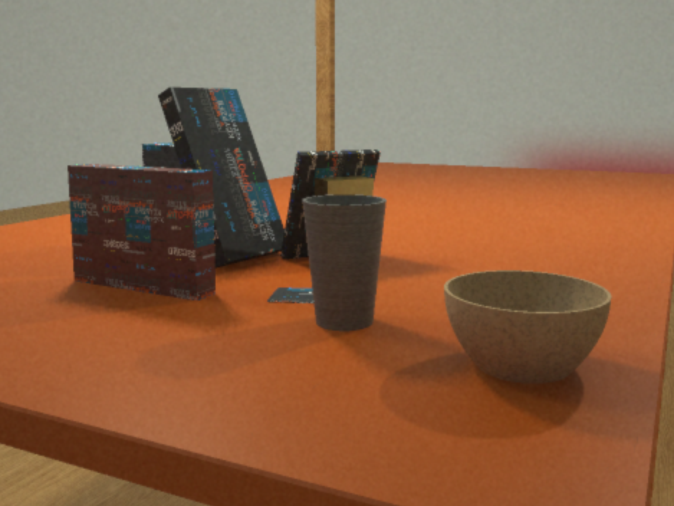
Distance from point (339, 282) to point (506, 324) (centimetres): 17.4
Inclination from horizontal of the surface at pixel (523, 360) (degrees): 62
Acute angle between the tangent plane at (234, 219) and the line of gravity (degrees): 24
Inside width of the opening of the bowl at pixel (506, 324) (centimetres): 11.6
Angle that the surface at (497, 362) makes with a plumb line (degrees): 33
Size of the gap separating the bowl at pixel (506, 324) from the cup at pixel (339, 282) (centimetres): 8.1
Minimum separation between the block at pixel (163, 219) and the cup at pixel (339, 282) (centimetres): 12.7
